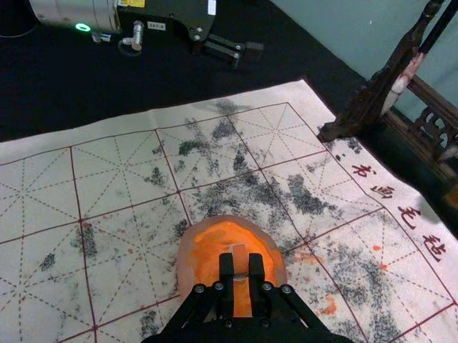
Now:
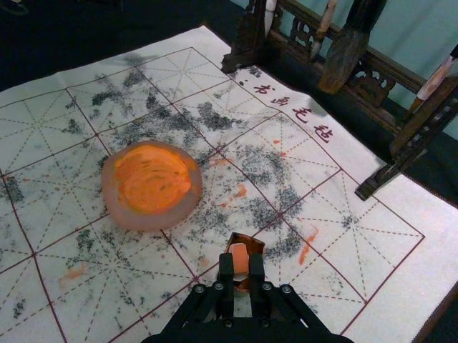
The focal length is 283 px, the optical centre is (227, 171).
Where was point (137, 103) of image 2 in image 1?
[224, 161]
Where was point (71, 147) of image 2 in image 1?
[150, 201]
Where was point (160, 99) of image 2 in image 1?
[249, 161]
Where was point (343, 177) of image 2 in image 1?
[456, 314]
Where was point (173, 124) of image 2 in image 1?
[259, 195]
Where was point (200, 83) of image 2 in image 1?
[293, 150]
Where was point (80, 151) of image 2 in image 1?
[159, 208]
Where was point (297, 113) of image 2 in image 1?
[403, 213]
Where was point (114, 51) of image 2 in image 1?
[208, 94]
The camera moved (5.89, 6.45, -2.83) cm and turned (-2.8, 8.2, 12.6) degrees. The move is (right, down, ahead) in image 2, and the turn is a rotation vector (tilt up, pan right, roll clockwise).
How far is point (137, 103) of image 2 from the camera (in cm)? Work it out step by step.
Same point in image 1: (224, 161)
Lens distortion: small
Corrected for the turn = (224, 161) rotated by (2.8, -8.2, -12.6) degrees = (180, 152)
Parallax in y = 152 - 103 = 49 px
Pixels from centre = 152 - 171 = -19 px
Depth = (focal length * move down - pixels from centre * move ahead) / parallax = (283 * 6.45 - (-19) * (-2.83)) / 49 = (1825.35 - 53.77) / 49 = 1771.58 / 49 = 36.2 cm
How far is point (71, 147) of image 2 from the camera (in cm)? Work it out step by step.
Same point in image 1: (150, 201)
Lens distortion: small
Corrected for the turn = (150, 201) rotated by (2.8, -8.2, -12.6) degrees = (113, 210)
Parallax in y = 210 - 147 = 63 px
Pixels from centre = 210 - 171 = 39 px
Depth = (focal length * move down - pixels from centre * move ahead) / parallax = (283 * 6.45 - 39 * (-2.83)) / 63 = (1825.35 - (-110.37)) / 63 = 1935.72 / 63 = 30.7 cm
